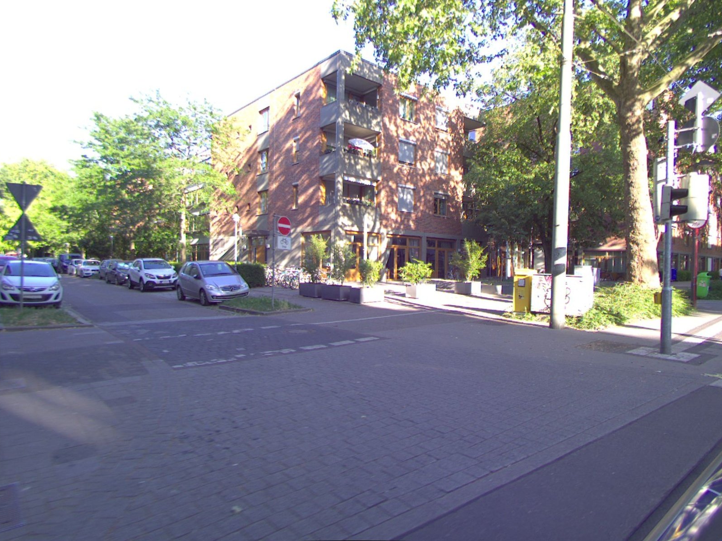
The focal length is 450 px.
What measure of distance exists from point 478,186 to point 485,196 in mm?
2135

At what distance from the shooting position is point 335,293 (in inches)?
676

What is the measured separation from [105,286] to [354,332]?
71.8 ft

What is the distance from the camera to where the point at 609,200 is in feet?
99.2

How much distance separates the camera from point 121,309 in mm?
14618

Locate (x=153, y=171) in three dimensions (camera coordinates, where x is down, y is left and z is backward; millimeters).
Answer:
(-6246, 13507, -28996)

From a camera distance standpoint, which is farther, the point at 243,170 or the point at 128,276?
the point at 243,170

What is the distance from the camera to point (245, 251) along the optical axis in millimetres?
35623

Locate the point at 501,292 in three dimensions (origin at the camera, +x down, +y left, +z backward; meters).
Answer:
(1.00, -6.52, -20.92)

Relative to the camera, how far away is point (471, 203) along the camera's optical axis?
1562 inches

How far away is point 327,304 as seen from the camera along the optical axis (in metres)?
15.4

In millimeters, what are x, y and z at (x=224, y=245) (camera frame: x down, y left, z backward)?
(-2110, 11889, -38752)

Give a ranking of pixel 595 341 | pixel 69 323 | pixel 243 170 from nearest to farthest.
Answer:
pixel 595 341 → pixel 69 323 → pixel 243 170

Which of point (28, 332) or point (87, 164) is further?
point (87, 164)

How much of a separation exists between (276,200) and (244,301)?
58.4 feet

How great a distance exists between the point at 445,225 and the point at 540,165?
751 cm

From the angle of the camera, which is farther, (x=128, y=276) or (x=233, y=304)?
(x=128, y=276)

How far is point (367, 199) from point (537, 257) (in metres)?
23.7

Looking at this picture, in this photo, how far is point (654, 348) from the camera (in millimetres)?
8021

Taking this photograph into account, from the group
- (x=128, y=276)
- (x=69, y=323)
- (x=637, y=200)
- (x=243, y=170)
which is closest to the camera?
(x=69, y=323)

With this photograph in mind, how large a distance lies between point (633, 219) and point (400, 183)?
1826cm

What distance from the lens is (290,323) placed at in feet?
35.5

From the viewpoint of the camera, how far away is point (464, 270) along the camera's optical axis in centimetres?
2071
